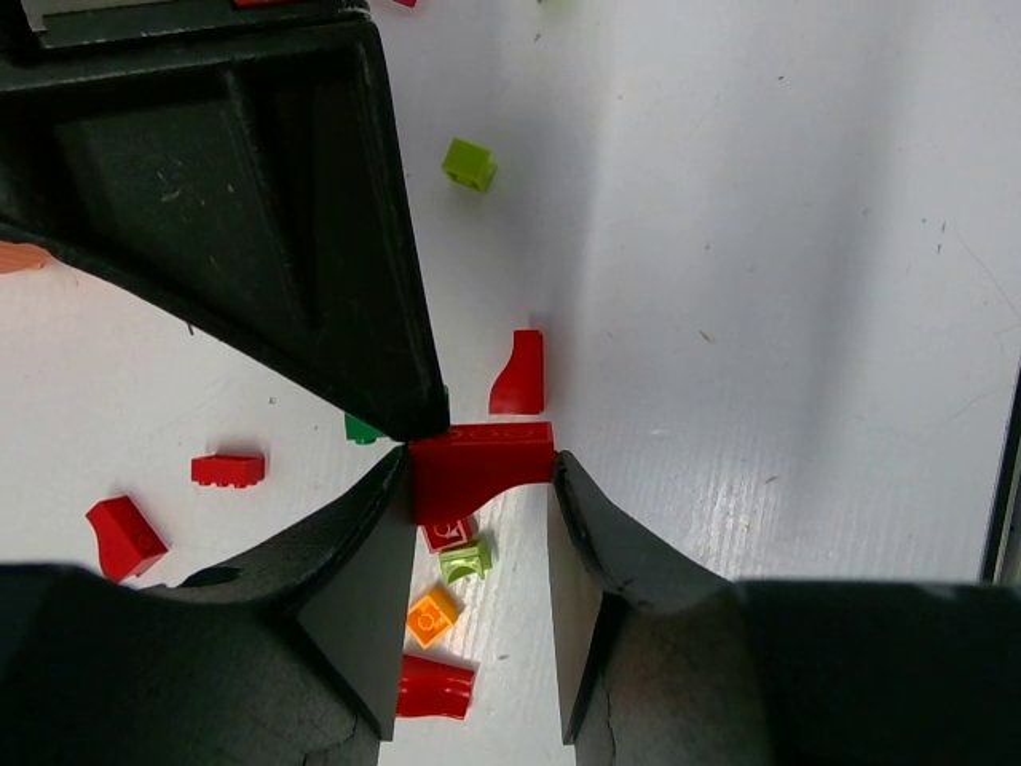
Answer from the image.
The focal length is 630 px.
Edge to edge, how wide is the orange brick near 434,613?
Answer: 1.9 cm
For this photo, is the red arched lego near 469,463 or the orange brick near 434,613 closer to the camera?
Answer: The red arched lego
